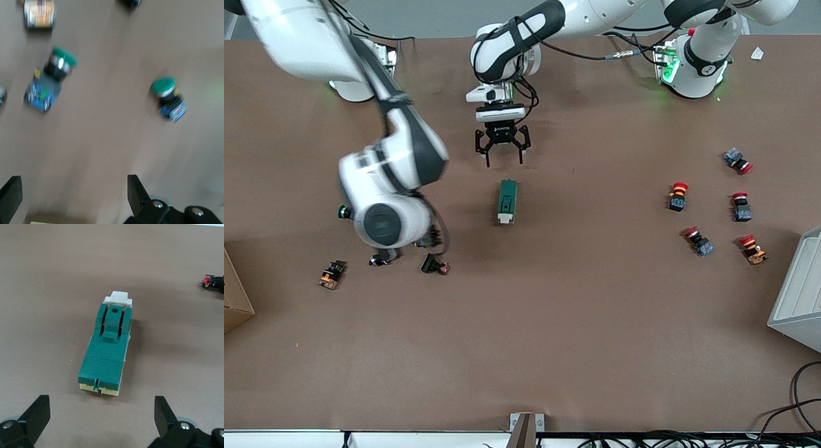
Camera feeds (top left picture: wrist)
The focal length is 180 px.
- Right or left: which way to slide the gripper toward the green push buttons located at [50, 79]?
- Left, judging by the image.
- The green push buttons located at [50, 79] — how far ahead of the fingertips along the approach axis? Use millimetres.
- 70 mm forward.
